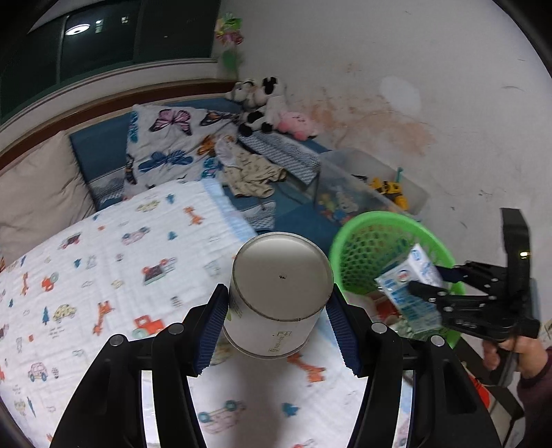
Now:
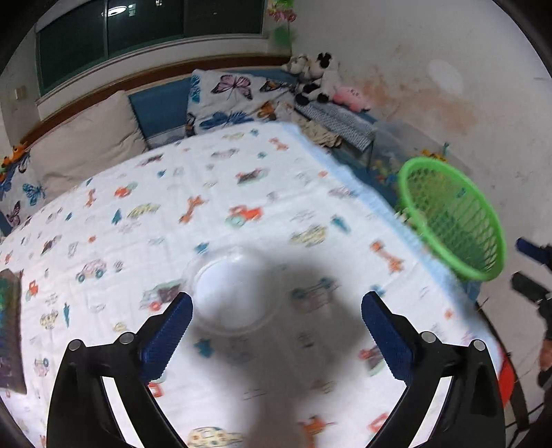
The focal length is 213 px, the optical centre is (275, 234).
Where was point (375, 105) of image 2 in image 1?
[322, 131]
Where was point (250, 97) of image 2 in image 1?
[189, 133]
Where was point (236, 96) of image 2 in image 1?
[175, 132]
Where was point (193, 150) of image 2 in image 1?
[107, 228]
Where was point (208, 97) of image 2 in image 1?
[146, 136]
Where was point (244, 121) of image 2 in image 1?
[183, 160]
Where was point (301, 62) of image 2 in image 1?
[246, 88]
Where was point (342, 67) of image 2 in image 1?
[289, 91]
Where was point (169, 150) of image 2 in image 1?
[86, 228]
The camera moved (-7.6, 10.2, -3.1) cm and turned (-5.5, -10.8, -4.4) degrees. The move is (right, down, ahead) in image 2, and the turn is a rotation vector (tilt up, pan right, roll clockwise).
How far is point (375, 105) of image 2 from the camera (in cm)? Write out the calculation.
Same point in image 1: (322, 131)
Lens distortion: too large to triangulate
Depth by eye ~ 92.0 cm
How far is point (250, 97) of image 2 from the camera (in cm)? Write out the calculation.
Same point in image 1: (189, 133)
Lens distortion: too large to triangulate
Depth by eye ~ 91.4 cm
